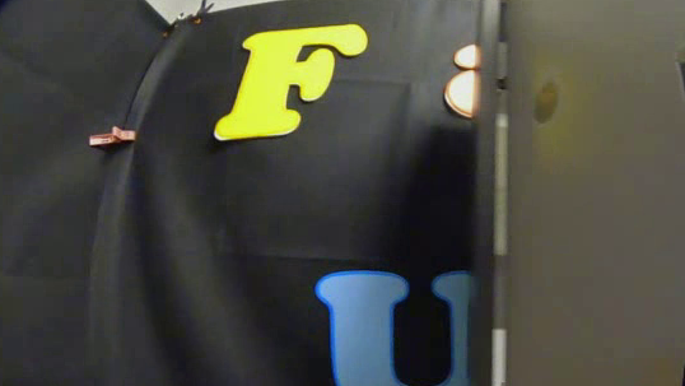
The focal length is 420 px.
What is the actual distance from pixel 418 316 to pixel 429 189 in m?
0.249

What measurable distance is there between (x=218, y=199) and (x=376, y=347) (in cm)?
43.1

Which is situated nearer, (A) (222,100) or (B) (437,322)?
(B) (437,322)

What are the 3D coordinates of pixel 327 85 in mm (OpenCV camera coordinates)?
(-44, -246, 811)

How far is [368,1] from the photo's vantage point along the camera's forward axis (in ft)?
2.880

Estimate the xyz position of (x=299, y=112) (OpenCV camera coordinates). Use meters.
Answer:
(-0.093, -0.181, 0.803)

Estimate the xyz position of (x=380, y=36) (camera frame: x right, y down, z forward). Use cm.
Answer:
(4.9, -38.8, 83.3)

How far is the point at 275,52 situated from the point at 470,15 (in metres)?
0.428

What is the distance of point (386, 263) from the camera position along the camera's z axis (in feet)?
2.213

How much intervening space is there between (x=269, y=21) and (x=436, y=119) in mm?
522

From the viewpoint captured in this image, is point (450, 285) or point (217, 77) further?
point (217, 77)

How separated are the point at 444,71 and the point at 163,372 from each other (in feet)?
2.797

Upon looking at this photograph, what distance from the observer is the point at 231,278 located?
0.718 meters

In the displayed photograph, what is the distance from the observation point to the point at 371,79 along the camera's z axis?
79.8cm

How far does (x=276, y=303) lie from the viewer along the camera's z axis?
690 millimetres

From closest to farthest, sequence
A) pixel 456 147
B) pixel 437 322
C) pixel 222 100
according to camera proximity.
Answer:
pixel 437 322 < pixel 456 147 < pixel 222 100

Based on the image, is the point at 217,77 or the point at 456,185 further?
the point at 217,77

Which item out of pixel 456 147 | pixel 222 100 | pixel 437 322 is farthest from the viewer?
pixel 222 100

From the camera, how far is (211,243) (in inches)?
29.36

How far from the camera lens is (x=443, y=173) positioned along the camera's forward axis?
0.704 m

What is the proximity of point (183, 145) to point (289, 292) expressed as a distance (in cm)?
42.4

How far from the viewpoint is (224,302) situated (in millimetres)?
706

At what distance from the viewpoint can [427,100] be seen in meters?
0.760
